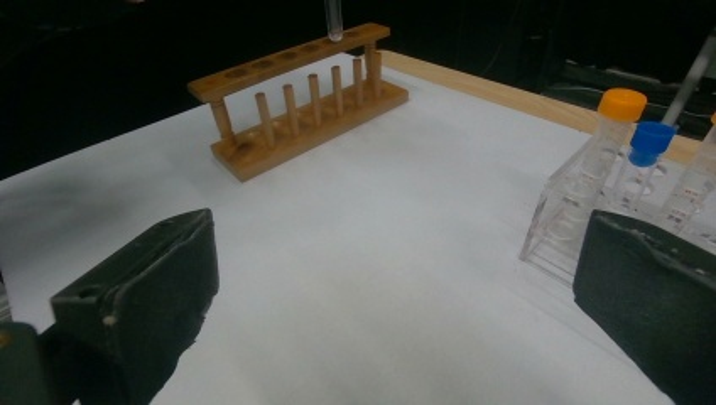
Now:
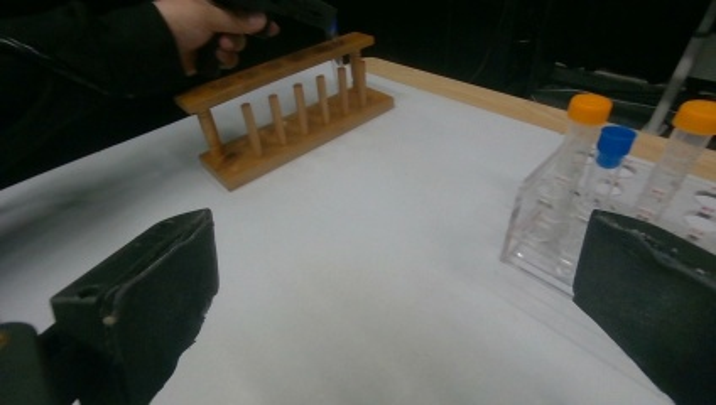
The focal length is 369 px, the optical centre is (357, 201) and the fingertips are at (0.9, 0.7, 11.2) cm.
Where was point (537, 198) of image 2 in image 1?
[563, 195]
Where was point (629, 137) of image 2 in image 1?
[668, 134]
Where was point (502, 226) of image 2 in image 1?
[523, 225]
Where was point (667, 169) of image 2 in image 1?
[701, 169]
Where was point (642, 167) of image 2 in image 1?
[673, 167]
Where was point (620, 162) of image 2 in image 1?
[656, 160]
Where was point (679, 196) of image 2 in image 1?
[711, 197]
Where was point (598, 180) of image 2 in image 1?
[628, 179]
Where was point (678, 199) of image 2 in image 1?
[710, 201]
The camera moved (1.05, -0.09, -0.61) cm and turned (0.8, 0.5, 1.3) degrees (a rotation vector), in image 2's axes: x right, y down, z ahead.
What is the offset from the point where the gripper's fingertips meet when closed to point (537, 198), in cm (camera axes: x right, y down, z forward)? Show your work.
In image 1: (563, 195)
Lens distortion: small
Without the rotation = (563, 195) rotated by (-0.8, -0.5, -1.3) degrees = (559, 196)
Shift in x = 559 - 537 = 22 px
Pixels from centre = 559 - 357 = 202 px
Depth = (focal length * move right - pixels from centre * move ahead) / shift = (369 * 1.05 - 202 * (-0.61)) / 22 = (387.45 - (-123.22)) / 22 = 510.67 / 22 = 23.2 cm
Right of the camera = (x - centre x) * depth / focal length = (537 - 357) * 23.2 / 369 = 11.3 cm
Down from the camera = (y - centre y) * depth / focal length = (198 - 201) * 23.2 / 369 = -0.2 cm
From the fingertips = (right, down, depth) - fingertips = (11.3, -0.2, 23.2) - (0.9, 0.7, 11.2) = (10.4, -0.9, 12.0) cm
If I closed now, would that point be between the fingertips? no
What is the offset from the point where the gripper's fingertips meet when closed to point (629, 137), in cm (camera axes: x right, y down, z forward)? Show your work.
In image 1: (668, 134)
Lens distortion: small
Without the rotation = (668, 134) rotated by (-0.8, -0.5, -1.3) degrees = (660, 133)
Shift in x = 660 - 629 = 31 px
Pixels from centre = 660 - 357 = 303 px
Depth = (focal length * move right - pixels from centre * move ahead) / shift = (369 * 1.05 - 303 * (-0.61)) / 31 = (387.45 - (-184.83)) / 31 = 572.28 / 31 = 18.5 cm
Right of the camera ≈ 13.8 cm
Down from the camera ≈ -3.3 cm
From the fingertips = (right, down, depth) - fingertips = (13.8, -3.3, 18.5) - (0.9, 0.7, 11.2) = (12.9, -4.0, 7.3) cm
If I closed now, would that point be between the fingertips? no
